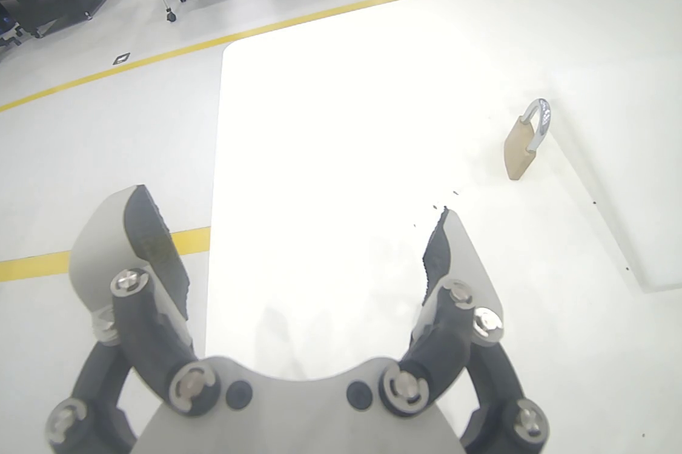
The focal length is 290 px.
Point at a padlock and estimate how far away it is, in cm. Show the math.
Pixel: (521, 144)
Endpoints: (511, 129), (538, 145)
Apparent size = sqrt((538 - 511)^2 + (145 - 129)^2) = 31 px
Physical size: about 2.8 cm
Depth = focal length * physical size / apparent size = 290 * 2.8 / 31 = 26.2 cm
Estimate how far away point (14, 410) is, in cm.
87.3
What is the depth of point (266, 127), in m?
0.35
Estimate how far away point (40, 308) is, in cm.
110.8
